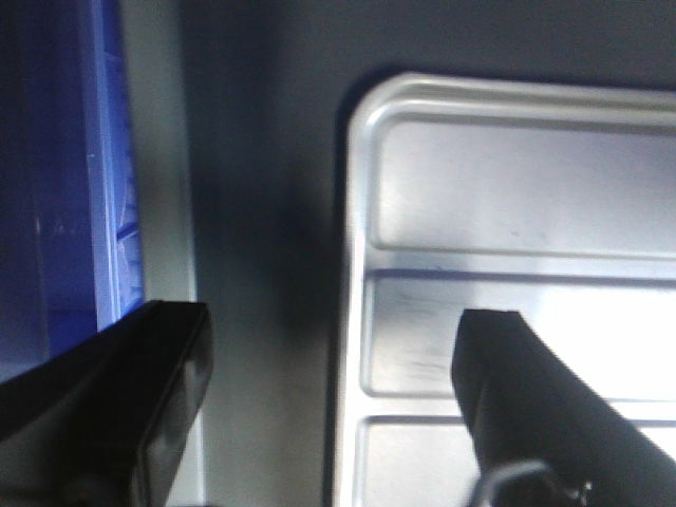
Looking through the camera, point x=459, y=158 is about 14.2 cm away.
As far as I can tell, point x=538, y=77 is 13.6 cm from the camera.
Straight-line distance, point x=313, y=261 to point x=182, y=72: 6.2 cm.
The real-world distance between point x=508, y=349 and point x=459, y=158 is approximately 5.9 cm.
In camera coordinates, point x=168, y=166 has a depth of 14.2 cm.
The scene depth at point x=313, y=261 is 14.9 cm.
The range from the camera to point x=508, y=349 is 10.1 cm.
The camera is separated from point x=182, y=72 by 13.7 cm.
